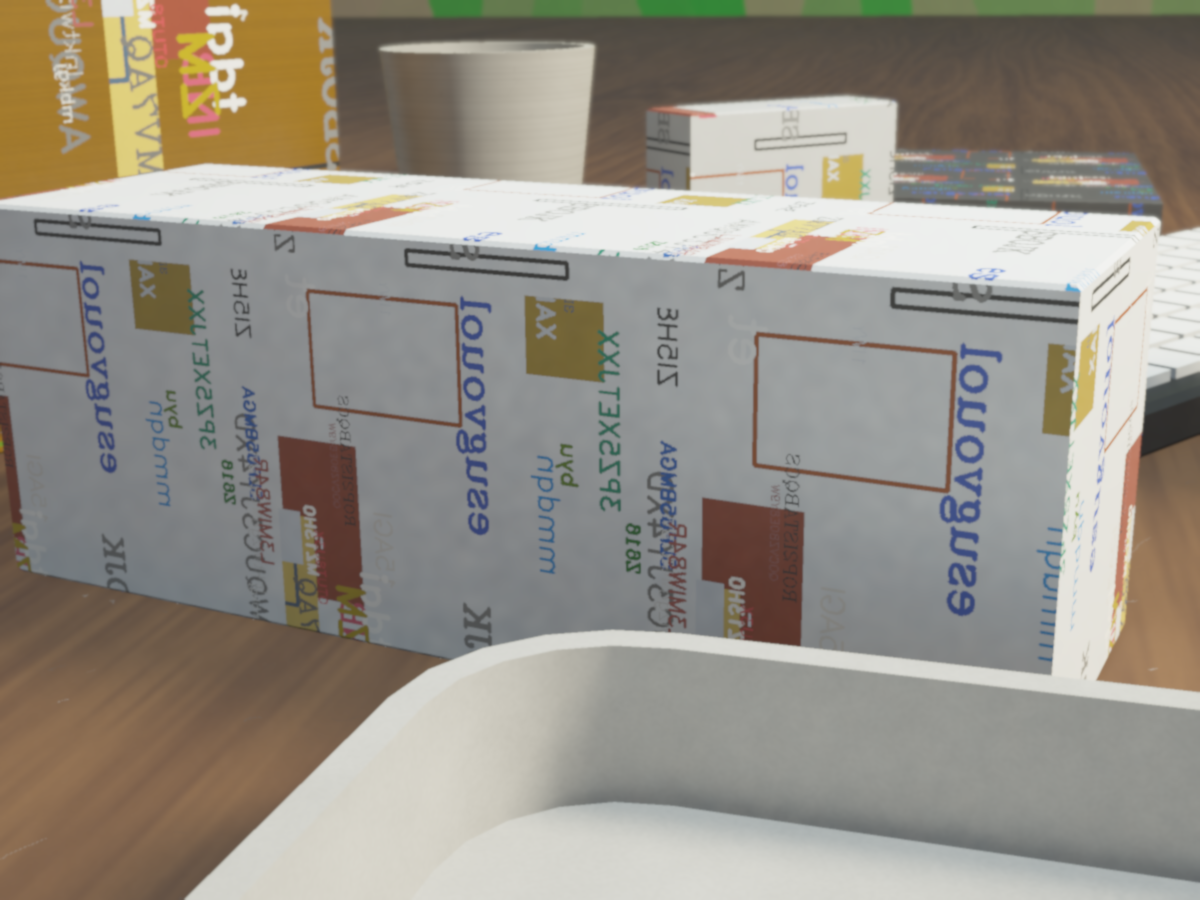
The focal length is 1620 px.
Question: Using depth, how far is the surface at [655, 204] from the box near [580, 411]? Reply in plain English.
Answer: They're about 0.056 meters apart.

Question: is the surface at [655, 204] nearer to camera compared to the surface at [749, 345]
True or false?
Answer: False.

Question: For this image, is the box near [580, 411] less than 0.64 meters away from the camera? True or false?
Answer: True.

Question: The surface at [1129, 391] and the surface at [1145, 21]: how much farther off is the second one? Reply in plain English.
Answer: 2.903 meters behind.

